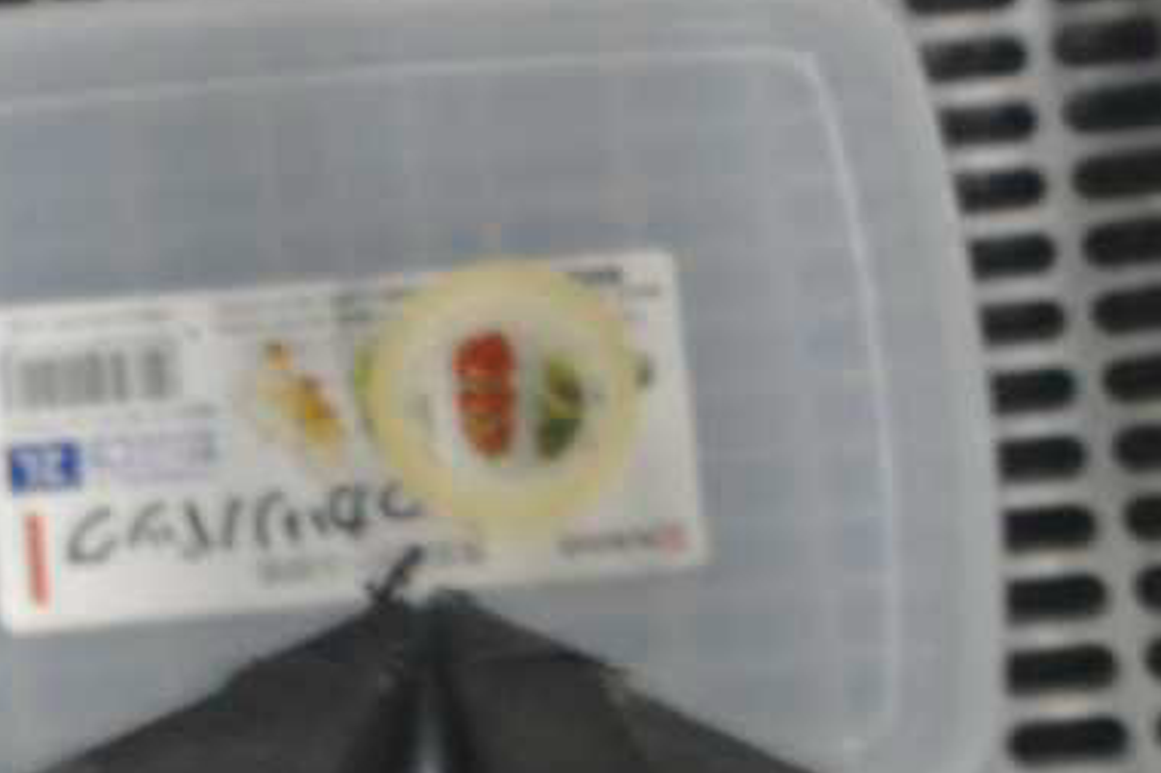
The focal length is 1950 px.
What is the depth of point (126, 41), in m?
0.327
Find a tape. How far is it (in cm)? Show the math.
Location: (462, 352)
Edges: (364, 392), (636, 406)
Span in the image = sqrt((636 - 364)**2 + (406 - 392)**2) = 272 px
Real span ~ 4.4 cm
Distance from the camera = focal length * real span / span in the image = 1950 * 4.4 / 272 = 31.5 cm
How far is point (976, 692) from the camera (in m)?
0.311
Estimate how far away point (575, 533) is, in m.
0.312
